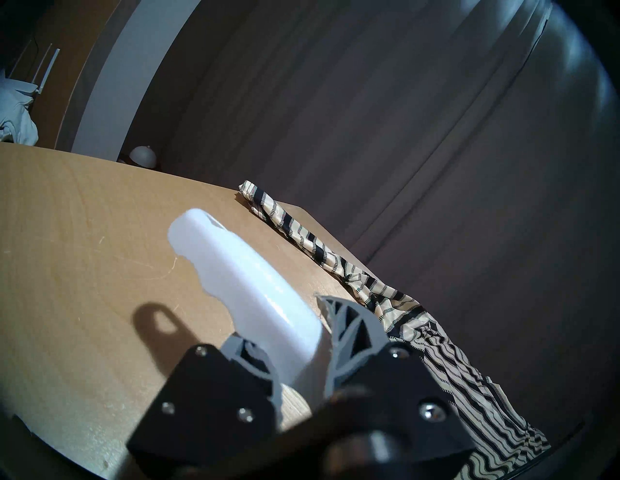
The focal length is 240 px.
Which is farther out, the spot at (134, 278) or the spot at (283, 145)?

the spot at (283, 145)

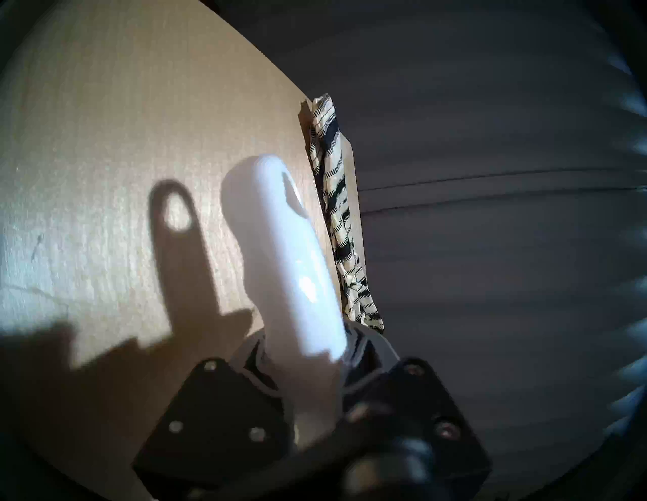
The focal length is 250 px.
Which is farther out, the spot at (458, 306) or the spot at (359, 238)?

the spot at (458, 306)

